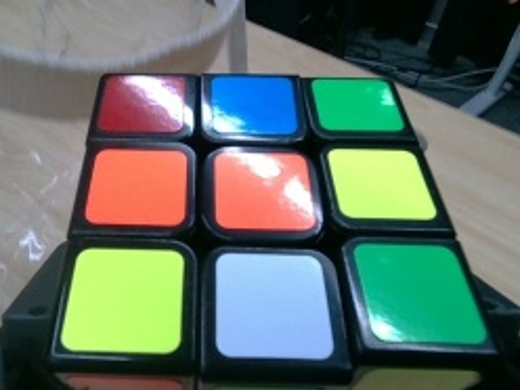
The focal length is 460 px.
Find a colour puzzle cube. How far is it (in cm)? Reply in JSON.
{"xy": [271, 321], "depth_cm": 6.5}
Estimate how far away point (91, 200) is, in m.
0.08
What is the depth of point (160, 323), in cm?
6.5
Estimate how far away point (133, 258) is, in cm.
7.1
